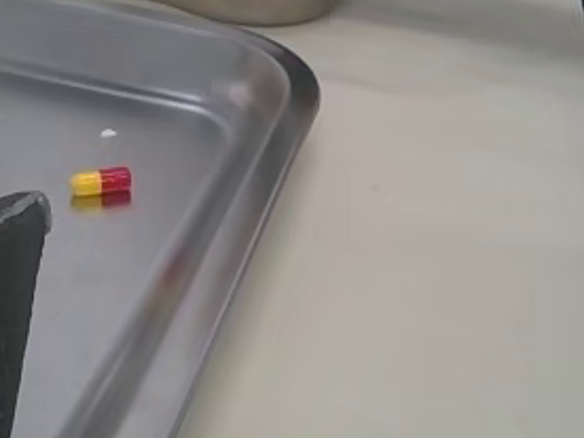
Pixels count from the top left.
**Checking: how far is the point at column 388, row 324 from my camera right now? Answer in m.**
Roughly 0.227 m

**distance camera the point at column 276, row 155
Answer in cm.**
Roughly 24.0 cm

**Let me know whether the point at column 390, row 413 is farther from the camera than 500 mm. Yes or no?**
No

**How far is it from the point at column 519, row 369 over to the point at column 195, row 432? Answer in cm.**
Roughly 8.5 cm

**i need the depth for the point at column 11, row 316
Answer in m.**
Roughly 0.087 m

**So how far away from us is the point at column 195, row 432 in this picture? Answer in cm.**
Roughly 19.2 cm

